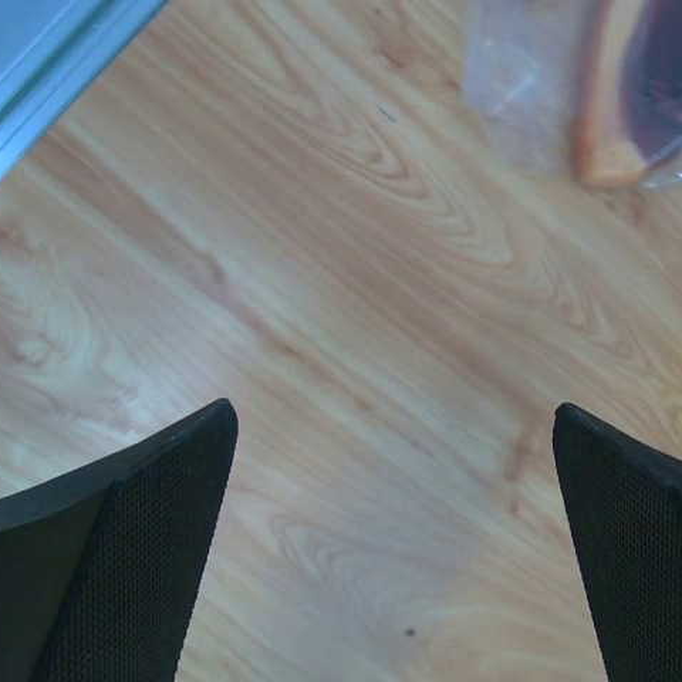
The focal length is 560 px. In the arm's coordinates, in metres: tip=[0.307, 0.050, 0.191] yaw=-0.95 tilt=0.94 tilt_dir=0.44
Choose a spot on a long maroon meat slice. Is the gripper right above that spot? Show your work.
Long maroon meat slice: pixel (641, 93)
Spot straight below the gripper: (323, 397)
Error right in the picture ≈ 0.188 m
Error up in the picture ≈ 0.185 m
Picture right, in the arm's axes = (cos(yaw), sin(yaw)) = (cos(-0.95), sin(-0.95)) = (0.582, -0.813)
Picture up, in the arm's axes = (-sin(yaw), cos(yaw)) = (0.813, 0.582)
Move = error right · picture right + error up · picture up = 0.188 · (0.582, -0.813) + 0.185 · (0.813, 0.582) = (0.260, -0.045) m
New position = tip + move = (0.307, 0.050) + (0.260, -0.045) = (0.567, 0.005) m
Length of the move = √(0.260² + (-0.045)²) = 0.264 m
Lined up (within 0.02 m)? 0.264 ≥ 0.02, so no
